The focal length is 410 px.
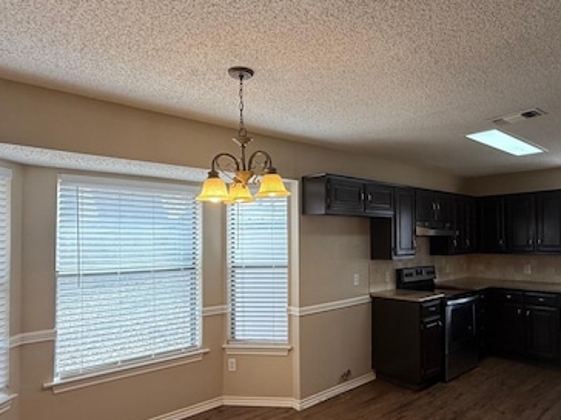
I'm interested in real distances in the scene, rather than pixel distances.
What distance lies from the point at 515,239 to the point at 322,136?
345 cm

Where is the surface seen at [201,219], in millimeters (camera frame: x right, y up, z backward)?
(-718, -103, -4046)

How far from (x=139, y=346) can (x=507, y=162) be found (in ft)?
15.0

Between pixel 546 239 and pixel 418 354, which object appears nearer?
pixel 418 354

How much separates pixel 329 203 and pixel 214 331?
5.49ft

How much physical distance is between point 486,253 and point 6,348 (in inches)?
224

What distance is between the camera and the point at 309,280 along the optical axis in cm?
398

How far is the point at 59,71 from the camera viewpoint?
256 centimetres

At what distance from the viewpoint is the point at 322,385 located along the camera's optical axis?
397 cm

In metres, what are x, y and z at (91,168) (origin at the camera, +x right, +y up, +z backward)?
(-1.41, 0.31, -3.40)

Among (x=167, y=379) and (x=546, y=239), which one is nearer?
(x=167, y=379)

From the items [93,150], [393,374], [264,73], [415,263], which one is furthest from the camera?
[415,263]

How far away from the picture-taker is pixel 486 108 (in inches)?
111

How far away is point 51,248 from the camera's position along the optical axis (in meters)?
3.35

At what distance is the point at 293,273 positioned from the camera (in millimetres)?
3968

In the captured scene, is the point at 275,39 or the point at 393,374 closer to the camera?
the point at 275,39

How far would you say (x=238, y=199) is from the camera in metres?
2.29

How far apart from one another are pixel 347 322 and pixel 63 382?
2.55 meters

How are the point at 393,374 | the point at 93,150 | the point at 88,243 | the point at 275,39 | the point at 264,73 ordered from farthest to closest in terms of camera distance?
the point at 393,374, the point at 88,243, the point at 93,150, the point at 264,73, the point at 275,39

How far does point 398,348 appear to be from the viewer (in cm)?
416

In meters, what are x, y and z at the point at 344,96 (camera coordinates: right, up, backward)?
(0.45, 0.76, -2.72)

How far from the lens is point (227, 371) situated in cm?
404

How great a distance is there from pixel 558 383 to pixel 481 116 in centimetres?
314
